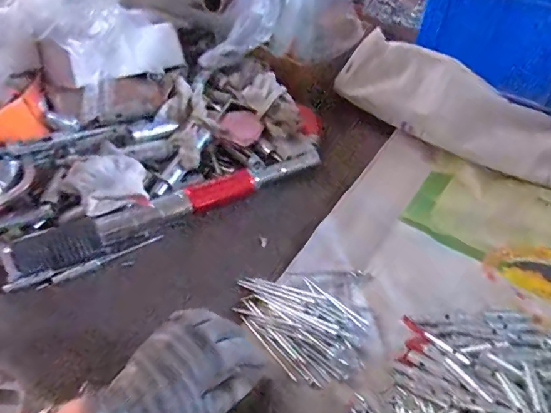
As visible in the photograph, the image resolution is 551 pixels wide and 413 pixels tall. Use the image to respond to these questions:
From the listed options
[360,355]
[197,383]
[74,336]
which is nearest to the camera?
[197,383]

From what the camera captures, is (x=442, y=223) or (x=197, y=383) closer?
(x=197, y=383)

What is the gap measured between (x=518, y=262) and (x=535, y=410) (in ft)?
0.581

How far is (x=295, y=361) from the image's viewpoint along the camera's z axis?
0.423 m

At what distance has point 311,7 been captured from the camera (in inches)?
23.81

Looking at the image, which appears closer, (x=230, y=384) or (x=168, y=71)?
(x=230, y=384)

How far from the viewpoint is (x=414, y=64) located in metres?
0.560

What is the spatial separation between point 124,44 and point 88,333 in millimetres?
353

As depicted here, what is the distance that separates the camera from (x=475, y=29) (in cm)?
57.2

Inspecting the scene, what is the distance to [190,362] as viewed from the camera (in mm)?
337

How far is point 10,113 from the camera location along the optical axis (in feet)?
1.666

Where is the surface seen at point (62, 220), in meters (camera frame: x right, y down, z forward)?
(-0.249, 0.016, 0.512)

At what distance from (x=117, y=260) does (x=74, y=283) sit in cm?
5.1

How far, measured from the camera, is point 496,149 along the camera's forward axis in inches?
22.54

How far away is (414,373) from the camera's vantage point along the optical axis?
41.7cm

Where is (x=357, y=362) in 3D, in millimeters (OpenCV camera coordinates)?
(80, 152, 428)

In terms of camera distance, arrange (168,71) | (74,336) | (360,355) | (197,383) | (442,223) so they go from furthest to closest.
(168,71) > (442,223) > (74,336) > (360,355) > (197,383)

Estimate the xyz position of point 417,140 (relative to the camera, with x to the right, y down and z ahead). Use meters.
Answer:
(0.203, -0.094, 0.621)

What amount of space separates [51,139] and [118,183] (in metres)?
0.113

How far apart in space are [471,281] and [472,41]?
32.1cm

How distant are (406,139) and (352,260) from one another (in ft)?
0.726

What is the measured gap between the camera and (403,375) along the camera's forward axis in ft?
1.370

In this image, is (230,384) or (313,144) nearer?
(230,384)
